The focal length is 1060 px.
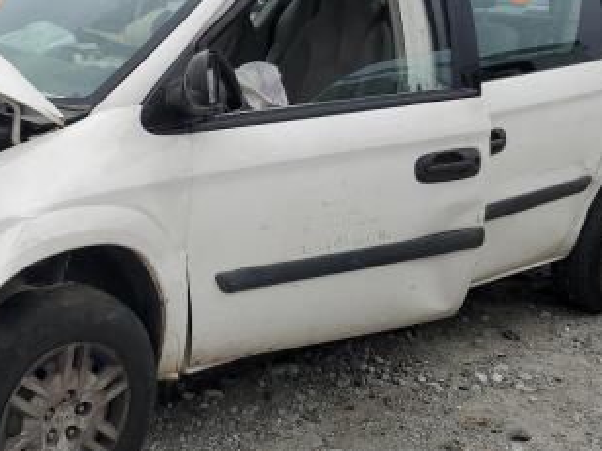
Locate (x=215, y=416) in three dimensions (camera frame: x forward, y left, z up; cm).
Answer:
(376, 30, -68)

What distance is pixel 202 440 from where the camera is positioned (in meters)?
3.59

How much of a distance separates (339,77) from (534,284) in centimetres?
205

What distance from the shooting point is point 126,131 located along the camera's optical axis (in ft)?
9.71

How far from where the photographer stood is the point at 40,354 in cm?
275

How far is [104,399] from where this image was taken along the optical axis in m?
2.98

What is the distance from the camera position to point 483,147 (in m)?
3.83

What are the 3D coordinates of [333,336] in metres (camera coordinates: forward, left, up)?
(3.65, -0.11, -0.38)

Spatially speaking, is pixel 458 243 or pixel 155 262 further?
pixel 458 243

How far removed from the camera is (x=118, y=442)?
3.06m

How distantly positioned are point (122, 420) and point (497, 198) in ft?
5.72

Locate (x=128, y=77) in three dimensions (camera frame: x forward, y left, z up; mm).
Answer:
(3054, 505, 435)

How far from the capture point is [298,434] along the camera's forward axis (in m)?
3.68

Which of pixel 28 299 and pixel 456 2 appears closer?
pixel 28 299

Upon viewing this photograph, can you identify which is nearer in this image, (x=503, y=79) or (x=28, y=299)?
(x=28, y=299)

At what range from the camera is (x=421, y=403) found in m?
4.00

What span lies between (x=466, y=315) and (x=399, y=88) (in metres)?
1.55

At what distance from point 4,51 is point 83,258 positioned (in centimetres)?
82

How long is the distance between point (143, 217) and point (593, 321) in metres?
2.68

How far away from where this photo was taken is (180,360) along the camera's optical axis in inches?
127

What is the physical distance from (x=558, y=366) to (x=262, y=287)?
1.65 meters
